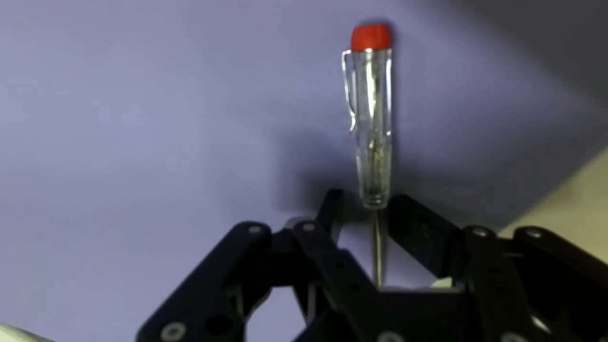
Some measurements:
- what depth is pixel (565, 233) at
(Unit: inches) Digits only.
= 6.7
- quick q: pixel (579, 264) farther from cam than the pen at pixel (375, 114)?
= No.
- Of pixel (483, 324) and pixel (455, 98), which one is farther from the camera?
= pixel (455, 98)
- Identify whichever of the mat at pixel (190, 119) and pixel (146, 263) lies farther from the camera.
= pixel (146, 263)
- What depth does the camera see pixel (104, 92) at? (Unit: inches) Digits only.
= 6.3
